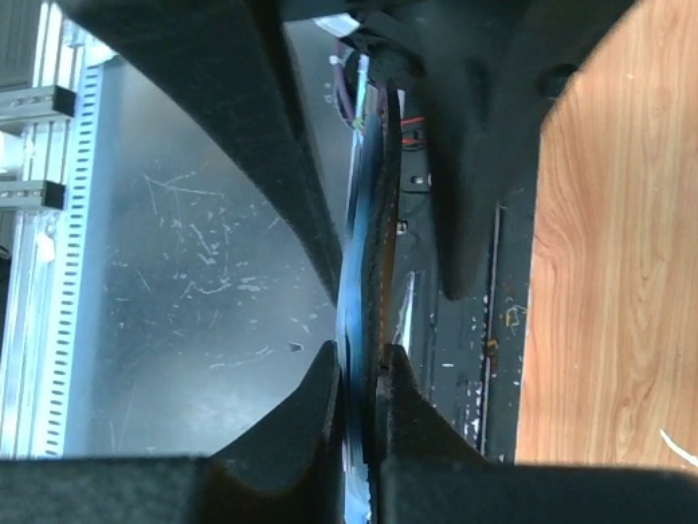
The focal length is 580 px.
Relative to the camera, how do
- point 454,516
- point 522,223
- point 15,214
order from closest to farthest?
point 454,516
point 522,223
point 15,214

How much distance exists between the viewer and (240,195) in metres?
0.567

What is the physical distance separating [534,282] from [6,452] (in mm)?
639

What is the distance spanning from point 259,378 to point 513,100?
18.04 inches

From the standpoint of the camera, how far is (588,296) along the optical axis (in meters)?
0.405

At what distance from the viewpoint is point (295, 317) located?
52.0cm

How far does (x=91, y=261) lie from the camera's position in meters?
0.658

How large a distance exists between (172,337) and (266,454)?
1.767ft

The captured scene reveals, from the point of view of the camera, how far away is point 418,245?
0.471 meters

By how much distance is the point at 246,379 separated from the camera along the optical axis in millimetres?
539

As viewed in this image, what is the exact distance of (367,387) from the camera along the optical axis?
0.110m

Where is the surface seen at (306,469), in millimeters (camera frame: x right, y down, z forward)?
(-5, 25, 69)

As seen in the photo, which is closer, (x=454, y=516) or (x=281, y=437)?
(x=454, y=516)

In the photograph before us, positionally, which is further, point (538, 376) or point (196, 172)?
point (196, 172)

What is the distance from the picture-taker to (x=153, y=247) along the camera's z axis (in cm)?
61.5

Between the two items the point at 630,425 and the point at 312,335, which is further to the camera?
the point at 312,335

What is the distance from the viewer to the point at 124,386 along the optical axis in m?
0.614

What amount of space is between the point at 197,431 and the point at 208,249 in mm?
176

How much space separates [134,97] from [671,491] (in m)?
0.701

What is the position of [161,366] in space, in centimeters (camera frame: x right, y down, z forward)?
(-18.7, 10.5, 59.1)

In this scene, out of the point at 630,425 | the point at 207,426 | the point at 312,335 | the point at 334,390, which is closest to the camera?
the point at 334,390

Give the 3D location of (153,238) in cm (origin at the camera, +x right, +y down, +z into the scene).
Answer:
(-20.1, -2.4, 61.6)

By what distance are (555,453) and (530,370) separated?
6.2 centimetres
